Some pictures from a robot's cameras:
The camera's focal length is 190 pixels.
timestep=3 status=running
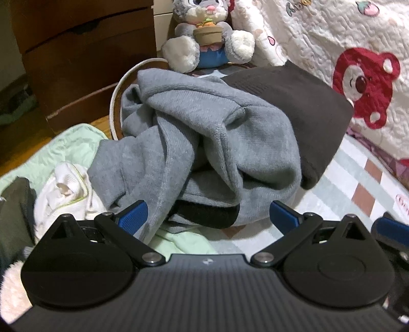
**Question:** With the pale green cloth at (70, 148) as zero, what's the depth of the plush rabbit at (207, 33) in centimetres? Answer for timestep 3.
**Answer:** ~17.8 cm.

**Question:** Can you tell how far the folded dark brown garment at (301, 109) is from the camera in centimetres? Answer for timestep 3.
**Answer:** ~31.5 cm.

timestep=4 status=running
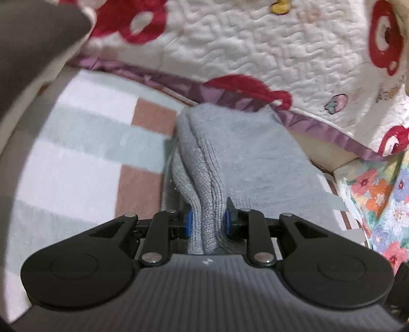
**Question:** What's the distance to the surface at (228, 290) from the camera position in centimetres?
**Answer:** ~4.6 cm.

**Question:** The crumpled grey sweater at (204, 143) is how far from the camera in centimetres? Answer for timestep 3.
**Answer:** ~21.4 cm.

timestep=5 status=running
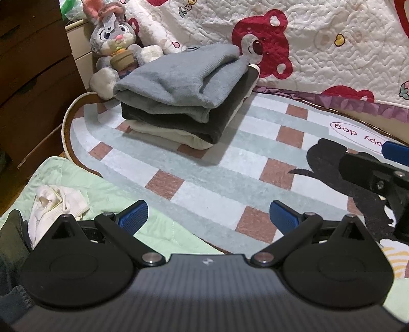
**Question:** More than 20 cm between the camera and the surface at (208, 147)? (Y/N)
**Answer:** Y.

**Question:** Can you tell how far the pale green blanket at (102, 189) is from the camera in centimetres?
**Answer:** ~34.9 cm.

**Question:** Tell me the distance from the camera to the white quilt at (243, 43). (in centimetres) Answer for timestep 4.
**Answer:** ~28.3 cm.

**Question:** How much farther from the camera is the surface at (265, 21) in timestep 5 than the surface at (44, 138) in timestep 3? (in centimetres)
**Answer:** 10.1 cm.

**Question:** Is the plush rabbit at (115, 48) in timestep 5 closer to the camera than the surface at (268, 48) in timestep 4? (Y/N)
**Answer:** N.

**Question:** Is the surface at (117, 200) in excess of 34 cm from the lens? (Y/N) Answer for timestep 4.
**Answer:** N.

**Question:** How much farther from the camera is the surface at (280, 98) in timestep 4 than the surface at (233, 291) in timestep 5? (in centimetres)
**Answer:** 32.7 cm.

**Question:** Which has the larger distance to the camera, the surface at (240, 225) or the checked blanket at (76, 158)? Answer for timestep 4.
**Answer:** The checked blanket at (76, 158).

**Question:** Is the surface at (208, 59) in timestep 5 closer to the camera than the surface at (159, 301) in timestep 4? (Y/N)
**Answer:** N.

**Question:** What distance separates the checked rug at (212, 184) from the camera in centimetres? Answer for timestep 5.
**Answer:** ~37.9 cm.

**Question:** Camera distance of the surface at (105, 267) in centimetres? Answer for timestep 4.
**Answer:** ~5.0 cm.

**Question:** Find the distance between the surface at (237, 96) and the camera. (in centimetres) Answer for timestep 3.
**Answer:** ~23.8 cm.

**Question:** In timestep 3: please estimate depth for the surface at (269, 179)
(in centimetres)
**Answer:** ~22.6 cm.

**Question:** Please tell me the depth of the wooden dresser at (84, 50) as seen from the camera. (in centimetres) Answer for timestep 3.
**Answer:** ~29.3 cm.

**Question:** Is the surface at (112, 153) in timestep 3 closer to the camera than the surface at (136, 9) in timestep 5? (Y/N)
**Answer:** Y.

